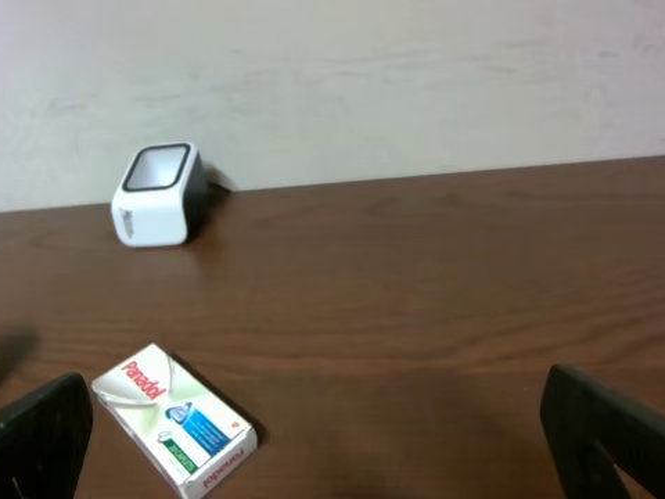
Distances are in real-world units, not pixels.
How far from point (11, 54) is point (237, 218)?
356mm

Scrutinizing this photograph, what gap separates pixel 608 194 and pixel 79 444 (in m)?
0.546

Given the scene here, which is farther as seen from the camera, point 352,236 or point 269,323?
point 352,236

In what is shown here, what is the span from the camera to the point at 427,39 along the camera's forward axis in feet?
1.673

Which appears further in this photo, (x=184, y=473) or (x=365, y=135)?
(x=365, y=135)

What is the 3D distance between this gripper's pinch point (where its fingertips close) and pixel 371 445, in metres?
0.195

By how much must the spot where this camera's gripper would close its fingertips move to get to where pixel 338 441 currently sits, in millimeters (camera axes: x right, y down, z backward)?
(9, 82, -179)

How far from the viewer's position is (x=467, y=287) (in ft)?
1.270

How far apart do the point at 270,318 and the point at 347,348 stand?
77 millimetres

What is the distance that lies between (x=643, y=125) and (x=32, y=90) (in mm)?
765

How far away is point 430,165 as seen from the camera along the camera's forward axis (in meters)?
0.588

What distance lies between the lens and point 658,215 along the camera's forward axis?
1.477ft

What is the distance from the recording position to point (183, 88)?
1.815 feet

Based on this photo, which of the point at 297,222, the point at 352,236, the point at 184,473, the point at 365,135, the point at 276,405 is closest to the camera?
the point at 184,473

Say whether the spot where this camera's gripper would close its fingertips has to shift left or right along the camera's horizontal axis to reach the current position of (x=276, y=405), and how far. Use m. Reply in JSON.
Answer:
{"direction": "left", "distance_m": 0.033}

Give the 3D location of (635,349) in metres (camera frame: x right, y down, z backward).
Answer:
(0.202, 0.067, -0.310)

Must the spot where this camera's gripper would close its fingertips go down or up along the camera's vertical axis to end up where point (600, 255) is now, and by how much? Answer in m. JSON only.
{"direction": "up", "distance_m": 0.029}

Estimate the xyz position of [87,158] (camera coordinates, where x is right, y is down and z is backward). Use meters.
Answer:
(-0.343, -0.127, -0.611)

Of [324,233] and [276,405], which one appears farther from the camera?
[324,233]

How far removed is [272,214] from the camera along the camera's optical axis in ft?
1.795

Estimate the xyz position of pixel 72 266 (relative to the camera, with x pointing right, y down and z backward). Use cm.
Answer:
(-29.6, 2.0, -49.5)

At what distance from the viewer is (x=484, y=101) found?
21.37 inches

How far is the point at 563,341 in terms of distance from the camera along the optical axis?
32.4cm

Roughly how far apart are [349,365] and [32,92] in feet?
1.821

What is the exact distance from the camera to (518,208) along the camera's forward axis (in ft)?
1.614

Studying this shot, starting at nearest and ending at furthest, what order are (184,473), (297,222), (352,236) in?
(184,473), (352,236), (297,222)

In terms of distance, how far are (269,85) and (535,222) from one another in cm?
34.1
